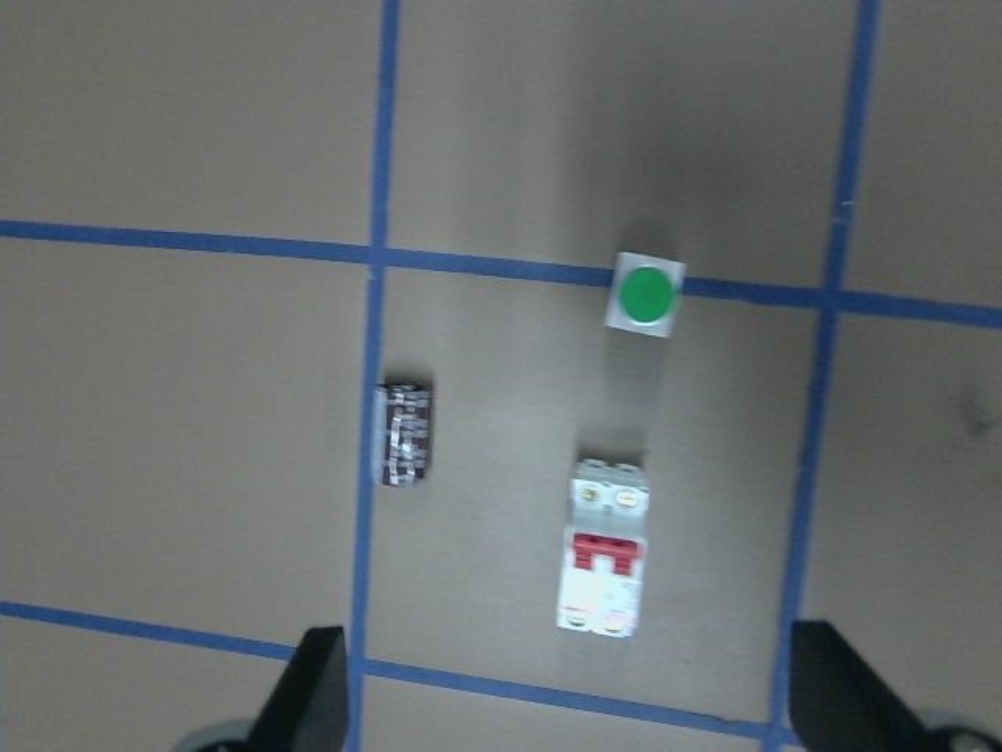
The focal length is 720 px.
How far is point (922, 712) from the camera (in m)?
0.382
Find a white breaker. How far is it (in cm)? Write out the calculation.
Position in the image: (603, 536)
Opposite edges: (594, 632), (614, 466)
Size in the image = √((614 - 594)² + (632 - 466)²) = 167 px
Real size ≈ 8.3 cm
Depth = focal length × real size / size in the image = 720 × 8.3 / 167 = 35.8 cm
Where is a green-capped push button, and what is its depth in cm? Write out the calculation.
Position in the image: (645, 293)
Opposite edges: (634, 270), (659, 319)
Size in the image = √((659 - 634)² + (319 - 270)²) = 55 px
Real size ≈ 2.6 cm
Depth = focal length × real size / size in the image = 720 × 2.6 / 55 = 34.0 cm
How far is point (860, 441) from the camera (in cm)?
37.0
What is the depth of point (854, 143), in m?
0.353
